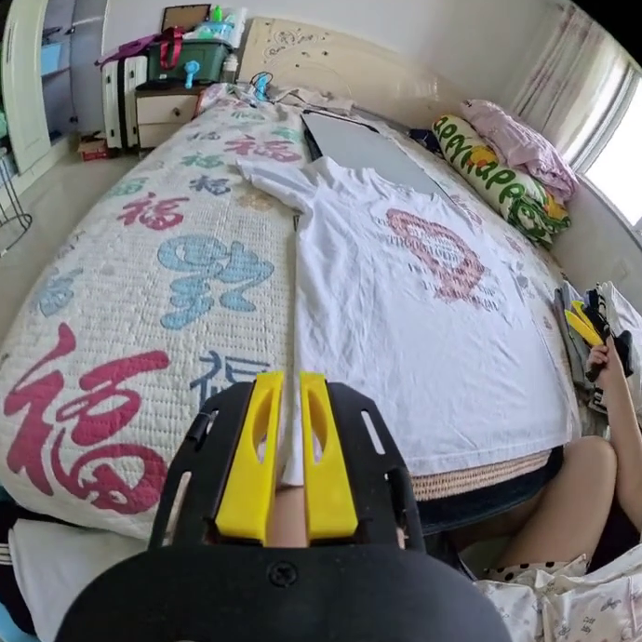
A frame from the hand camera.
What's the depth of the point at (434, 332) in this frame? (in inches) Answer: The camera is 17.3 in from the point at (434, 332).
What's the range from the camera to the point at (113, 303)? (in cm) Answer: Around 28.9 cm.
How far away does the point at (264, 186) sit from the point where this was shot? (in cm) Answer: Its depth is about 56.6 cm.
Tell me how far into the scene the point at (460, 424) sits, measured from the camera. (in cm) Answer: About 34.7 cm from the camera.
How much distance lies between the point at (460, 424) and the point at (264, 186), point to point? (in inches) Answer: Roughly 24.2 in in a straight line.
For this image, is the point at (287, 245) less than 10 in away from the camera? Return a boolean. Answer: false
